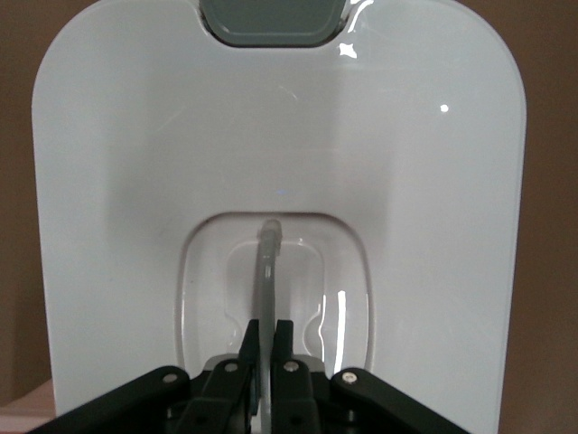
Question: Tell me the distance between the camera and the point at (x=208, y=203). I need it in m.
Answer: 0.167 m.

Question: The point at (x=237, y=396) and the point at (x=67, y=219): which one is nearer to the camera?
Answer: The point at (x=237, y=396).

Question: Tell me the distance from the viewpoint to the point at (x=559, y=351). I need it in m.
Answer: 0.411 m.

